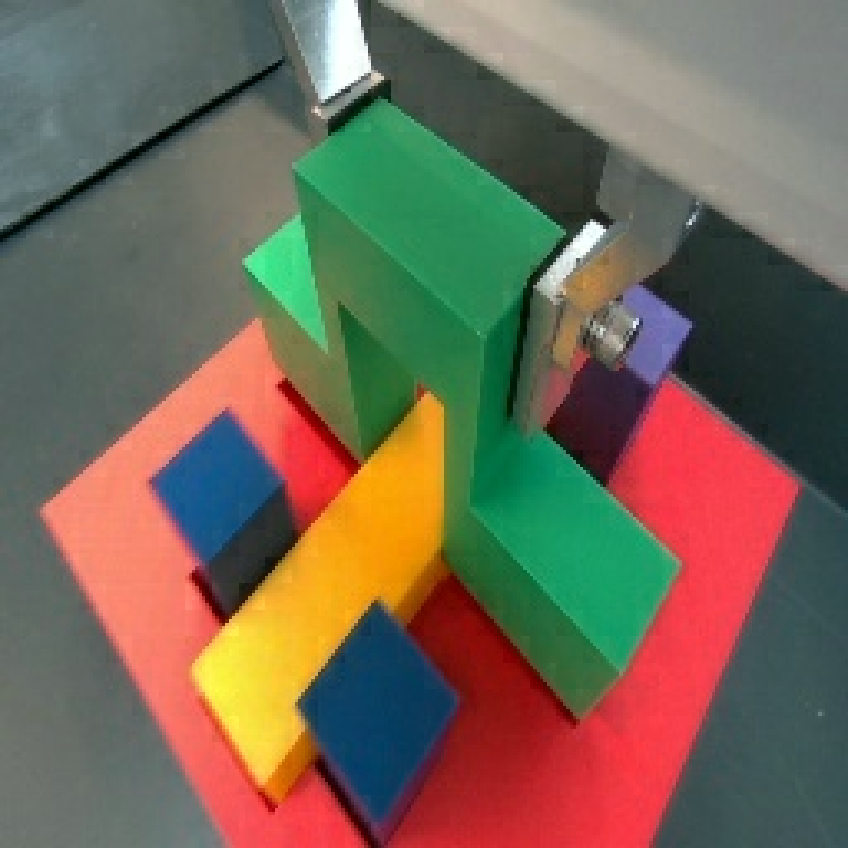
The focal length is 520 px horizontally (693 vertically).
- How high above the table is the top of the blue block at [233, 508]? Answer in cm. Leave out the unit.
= 10.7
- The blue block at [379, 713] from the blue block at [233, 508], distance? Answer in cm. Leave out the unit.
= 6.3
